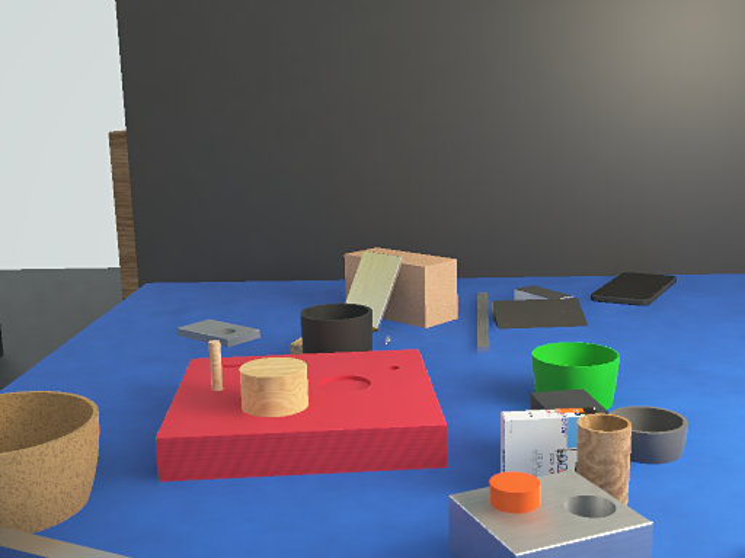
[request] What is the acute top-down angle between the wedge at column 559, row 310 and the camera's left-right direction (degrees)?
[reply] about 1 deg
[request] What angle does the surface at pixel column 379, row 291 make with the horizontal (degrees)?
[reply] about 60 deg
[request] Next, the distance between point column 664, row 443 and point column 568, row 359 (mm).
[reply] about 177 millimeters
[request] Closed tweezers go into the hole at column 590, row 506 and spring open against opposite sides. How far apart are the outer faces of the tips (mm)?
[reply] about 29 millimeters
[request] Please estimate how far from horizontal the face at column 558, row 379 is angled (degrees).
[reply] about 85 deg
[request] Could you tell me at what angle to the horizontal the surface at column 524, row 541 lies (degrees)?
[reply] about 0 deg
